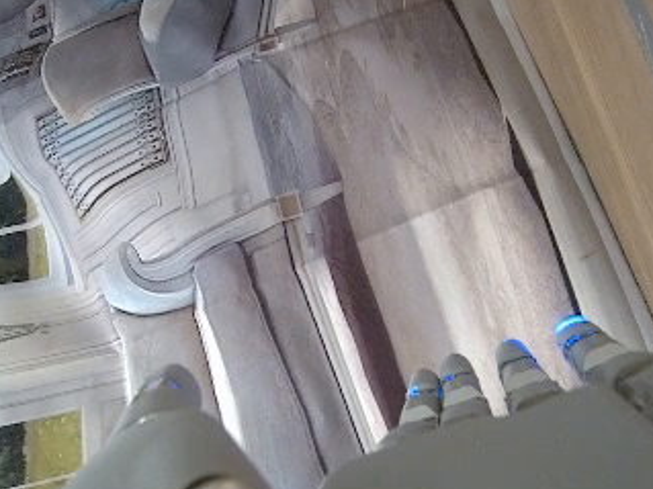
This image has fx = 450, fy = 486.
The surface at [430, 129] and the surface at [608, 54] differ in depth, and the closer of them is the surface at [608, 54].
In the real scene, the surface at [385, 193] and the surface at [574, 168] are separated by 171 mm, point to point.
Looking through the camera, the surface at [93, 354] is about 624 mm away.
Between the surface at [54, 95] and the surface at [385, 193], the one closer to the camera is the surface at [385, 193].
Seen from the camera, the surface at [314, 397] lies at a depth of 463 mm.
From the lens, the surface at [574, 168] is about 414 mm away.
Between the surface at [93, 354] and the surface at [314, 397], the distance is 348 mm.
